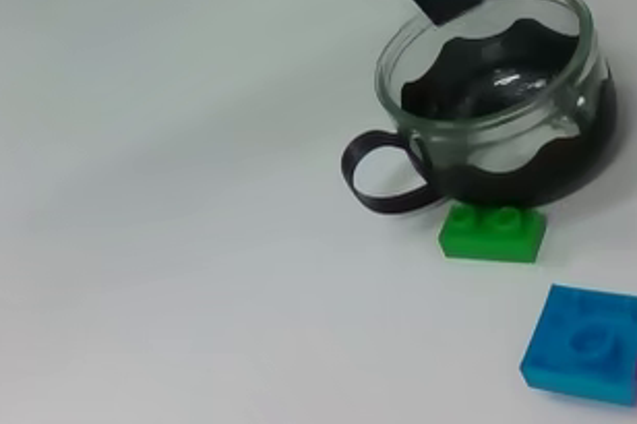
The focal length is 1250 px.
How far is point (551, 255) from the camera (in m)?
0.405
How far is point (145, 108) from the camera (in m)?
0.569
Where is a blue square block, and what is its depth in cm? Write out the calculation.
Position in the image: (590, 340)
Edge pixels: (579, 397), (598, 293)
Apparent size = √((598 − 579)² + (397 − 293)²) = 106 px
Actual size ≈ 3.2 cm
Depth = focal length × actual size / apparent size = 1250 × 3.2 / 106 = 37.7 cm
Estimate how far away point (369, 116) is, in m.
0.498
